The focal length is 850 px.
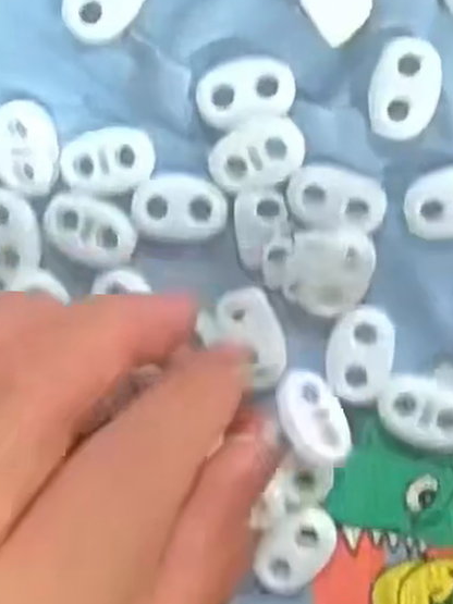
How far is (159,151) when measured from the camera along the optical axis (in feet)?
0.633

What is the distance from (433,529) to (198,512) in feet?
0.223

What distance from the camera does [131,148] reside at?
0.193 metres

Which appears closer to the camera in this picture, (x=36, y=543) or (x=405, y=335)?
(x=36, y=543)

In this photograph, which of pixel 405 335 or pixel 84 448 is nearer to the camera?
pixel 84 448

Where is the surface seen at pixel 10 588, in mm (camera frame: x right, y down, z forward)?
(-36, 47, 149)

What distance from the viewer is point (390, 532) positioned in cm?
20.5

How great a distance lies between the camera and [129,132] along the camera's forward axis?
193 millimetres

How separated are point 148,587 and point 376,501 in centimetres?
6.7

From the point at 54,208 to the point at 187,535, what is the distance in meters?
0.081

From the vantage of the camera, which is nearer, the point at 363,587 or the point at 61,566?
the point at 61,566

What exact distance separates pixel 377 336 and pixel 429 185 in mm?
36

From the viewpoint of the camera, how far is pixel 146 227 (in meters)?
0.195

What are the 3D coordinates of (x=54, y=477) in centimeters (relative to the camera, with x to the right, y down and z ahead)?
(-3.0, 3.1, 15.6)

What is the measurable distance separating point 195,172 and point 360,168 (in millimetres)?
38

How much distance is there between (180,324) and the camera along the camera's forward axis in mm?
179

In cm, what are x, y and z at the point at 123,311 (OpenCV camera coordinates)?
(-2.0, 0.2, 17.1)

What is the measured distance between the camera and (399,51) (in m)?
0.180

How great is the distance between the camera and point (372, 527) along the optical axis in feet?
0.673

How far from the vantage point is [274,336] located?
193 millimetres

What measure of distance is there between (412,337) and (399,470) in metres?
0.032
